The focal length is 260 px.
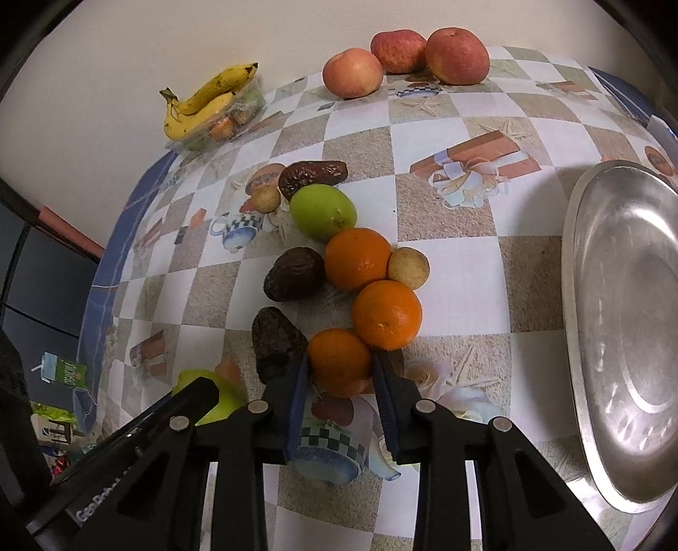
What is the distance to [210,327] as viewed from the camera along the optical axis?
0.199 m

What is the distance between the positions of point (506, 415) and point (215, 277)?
0.797 ft

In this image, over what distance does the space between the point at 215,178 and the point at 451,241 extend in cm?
29.4

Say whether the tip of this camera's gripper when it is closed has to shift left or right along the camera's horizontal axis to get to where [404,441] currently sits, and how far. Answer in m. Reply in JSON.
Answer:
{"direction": "right", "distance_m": 0.019}

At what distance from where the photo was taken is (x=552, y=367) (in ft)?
0.328

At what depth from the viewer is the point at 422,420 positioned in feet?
0.234

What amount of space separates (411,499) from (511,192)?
201 mm

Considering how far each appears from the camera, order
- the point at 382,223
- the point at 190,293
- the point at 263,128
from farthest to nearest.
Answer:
1. the point at 263,128
2. the point at 190,293
3. the point at 382,223

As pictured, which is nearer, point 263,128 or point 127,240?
point 263,128

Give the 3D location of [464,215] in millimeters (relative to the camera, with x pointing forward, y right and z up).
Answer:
(151, 83, 49)

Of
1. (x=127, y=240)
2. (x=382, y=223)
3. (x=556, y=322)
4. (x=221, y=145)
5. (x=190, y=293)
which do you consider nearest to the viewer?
(x=556, y=322)

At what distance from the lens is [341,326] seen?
0.157 meters

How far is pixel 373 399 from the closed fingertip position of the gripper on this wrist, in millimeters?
30

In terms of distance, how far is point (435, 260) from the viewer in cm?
14.9

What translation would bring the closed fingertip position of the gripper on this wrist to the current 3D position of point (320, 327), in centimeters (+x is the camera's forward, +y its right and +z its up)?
(3.3, -1.2, 1.4)

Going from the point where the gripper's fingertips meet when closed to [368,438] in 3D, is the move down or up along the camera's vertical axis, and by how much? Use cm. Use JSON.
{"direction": "down", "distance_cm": 4.4}

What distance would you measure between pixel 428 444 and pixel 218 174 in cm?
35.2

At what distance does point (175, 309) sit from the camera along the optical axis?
0.230 metres

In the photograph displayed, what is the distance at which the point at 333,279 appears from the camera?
0.482 ft

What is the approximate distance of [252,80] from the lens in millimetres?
300

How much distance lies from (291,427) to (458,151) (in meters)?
0.206

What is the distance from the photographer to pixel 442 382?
0.404ft

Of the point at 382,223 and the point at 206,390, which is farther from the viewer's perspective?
the point at 382,223

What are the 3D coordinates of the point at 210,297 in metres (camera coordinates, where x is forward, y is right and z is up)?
(0.212, -0.113, -0.005)

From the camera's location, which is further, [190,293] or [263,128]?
[263,128]

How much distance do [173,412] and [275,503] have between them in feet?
0.313

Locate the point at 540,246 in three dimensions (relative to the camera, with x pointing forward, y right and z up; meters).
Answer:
(0.123, 0.126, 0.027)
